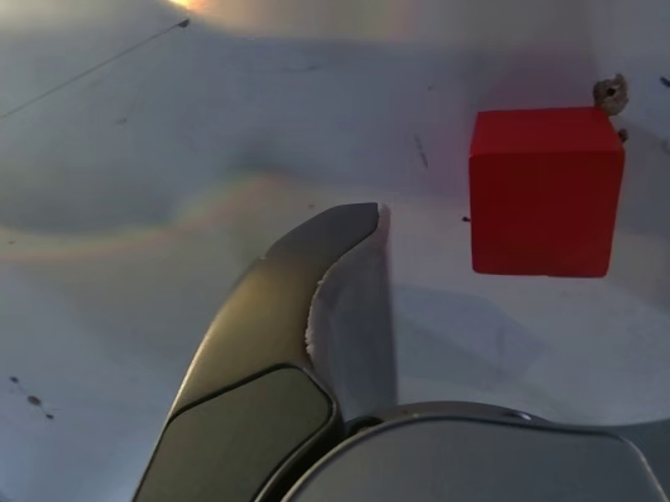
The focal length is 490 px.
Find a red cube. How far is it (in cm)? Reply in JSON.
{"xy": [545, 167], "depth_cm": 12.9}
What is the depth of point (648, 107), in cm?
15.3
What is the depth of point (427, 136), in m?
0.173
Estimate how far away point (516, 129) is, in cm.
14.5
